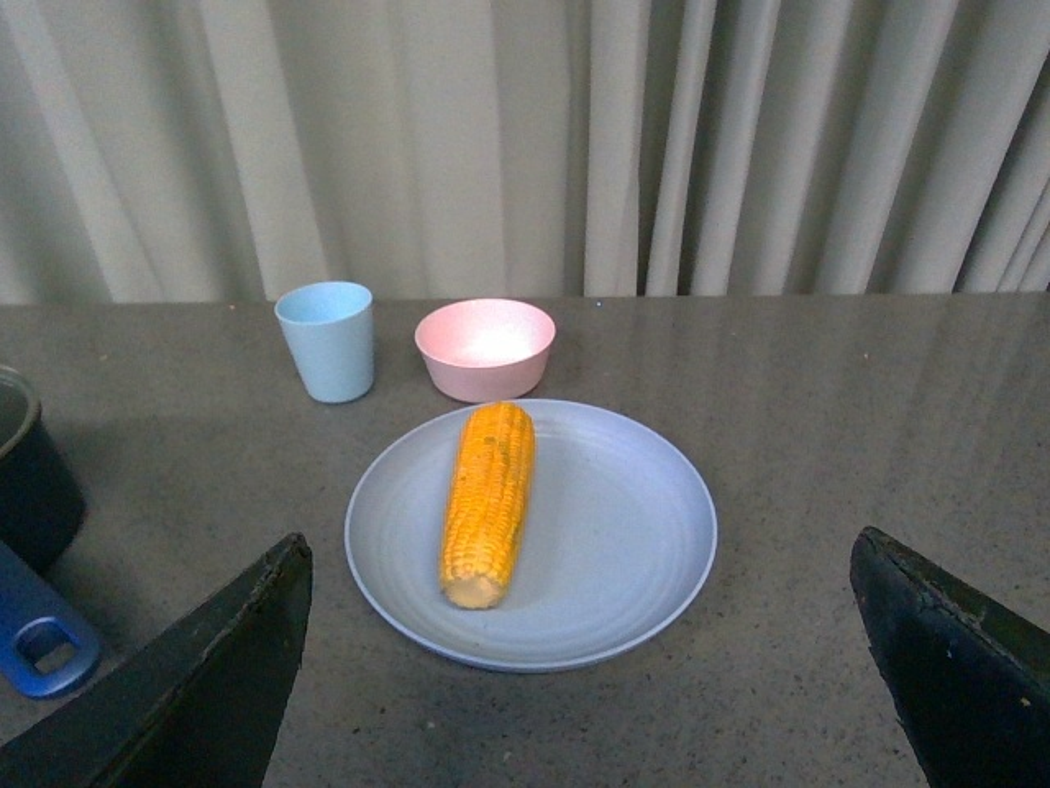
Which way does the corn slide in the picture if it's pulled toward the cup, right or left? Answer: left
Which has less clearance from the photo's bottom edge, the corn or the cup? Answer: the corn
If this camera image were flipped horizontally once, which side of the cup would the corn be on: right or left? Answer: left
